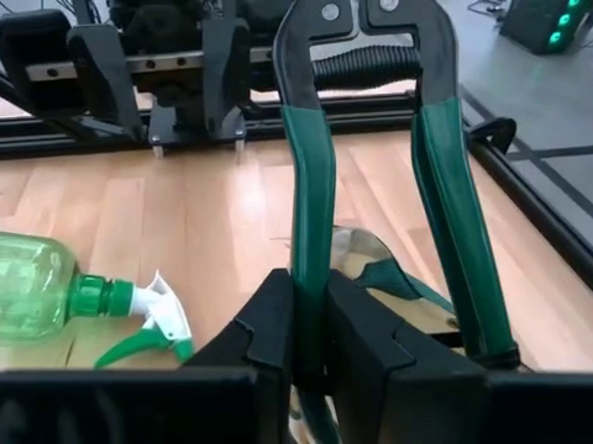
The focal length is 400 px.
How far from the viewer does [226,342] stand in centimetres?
6.6

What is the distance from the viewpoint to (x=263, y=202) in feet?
1.506

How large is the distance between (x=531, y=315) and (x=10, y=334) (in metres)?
0.439

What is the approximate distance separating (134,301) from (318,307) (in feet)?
0.899

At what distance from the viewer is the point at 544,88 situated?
2764mm

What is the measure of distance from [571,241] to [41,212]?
567 mm

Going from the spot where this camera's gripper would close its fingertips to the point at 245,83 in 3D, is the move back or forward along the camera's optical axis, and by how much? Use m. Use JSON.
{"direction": "forward", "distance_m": 0.122}

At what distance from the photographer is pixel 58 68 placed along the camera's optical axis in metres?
0.239

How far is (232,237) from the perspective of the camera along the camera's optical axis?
0.418 m

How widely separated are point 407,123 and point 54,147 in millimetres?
478

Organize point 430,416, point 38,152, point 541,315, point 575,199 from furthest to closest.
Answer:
1. point 575,199
2. point 38,152
3. point 541,315
4. point 430,416

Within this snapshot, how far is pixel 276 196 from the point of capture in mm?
469

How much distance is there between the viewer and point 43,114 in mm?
253

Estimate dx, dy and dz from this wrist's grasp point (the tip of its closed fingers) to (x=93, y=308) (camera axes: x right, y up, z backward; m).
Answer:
(-0.167, -0.052, -0.201)

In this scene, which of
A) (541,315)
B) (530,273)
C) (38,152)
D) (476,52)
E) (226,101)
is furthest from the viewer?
(476,52)

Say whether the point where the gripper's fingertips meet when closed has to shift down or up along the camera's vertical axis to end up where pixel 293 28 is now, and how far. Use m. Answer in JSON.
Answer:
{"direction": "up", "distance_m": 0.069}

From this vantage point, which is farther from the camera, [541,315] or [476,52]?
[476,52]

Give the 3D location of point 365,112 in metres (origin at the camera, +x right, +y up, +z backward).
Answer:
(0.099, 0.160, -0.592)

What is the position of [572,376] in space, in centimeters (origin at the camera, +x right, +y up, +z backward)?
(2.5, -1.4, -3.7)

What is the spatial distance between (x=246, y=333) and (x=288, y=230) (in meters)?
0.362

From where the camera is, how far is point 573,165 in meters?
2.146

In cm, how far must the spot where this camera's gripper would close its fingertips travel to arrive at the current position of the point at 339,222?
33.9

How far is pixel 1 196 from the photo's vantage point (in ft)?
1.440

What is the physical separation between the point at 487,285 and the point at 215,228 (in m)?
0.351

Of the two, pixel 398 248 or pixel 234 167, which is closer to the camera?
pixel 398 248

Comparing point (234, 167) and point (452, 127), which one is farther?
point (234, 167)

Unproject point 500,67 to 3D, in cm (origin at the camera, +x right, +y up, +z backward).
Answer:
(147.3, 112.3, -297.7)
